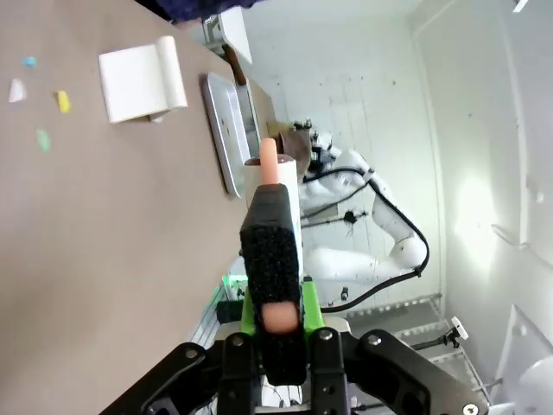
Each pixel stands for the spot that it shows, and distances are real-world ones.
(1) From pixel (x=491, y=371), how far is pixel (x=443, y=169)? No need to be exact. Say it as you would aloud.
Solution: two hundred fifty centimetres
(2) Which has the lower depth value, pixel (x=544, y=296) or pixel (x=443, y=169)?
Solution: pixel (x=544, y=296)
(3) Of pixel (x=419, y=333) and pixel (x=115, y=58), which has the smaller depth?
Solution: pixel (x=115, y=58)
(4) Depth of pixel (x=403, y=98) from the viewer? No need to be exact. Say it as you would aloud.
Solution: three hundred fifty-two centimetres
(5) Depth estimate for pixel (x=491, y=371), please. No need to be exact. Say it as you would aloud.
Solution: two hundred sixty-five centimetres
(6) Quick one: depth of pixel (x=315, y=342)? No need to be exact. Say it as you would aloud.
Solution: ten centimetres
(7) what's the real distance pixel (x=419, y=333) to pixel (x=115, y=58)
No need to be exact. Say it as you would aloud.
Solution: four hundred forty-seven centimetres
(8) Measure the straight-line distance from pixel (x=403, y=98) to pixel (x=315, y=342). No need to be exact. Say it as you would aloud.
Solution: four hundred eight centimetres
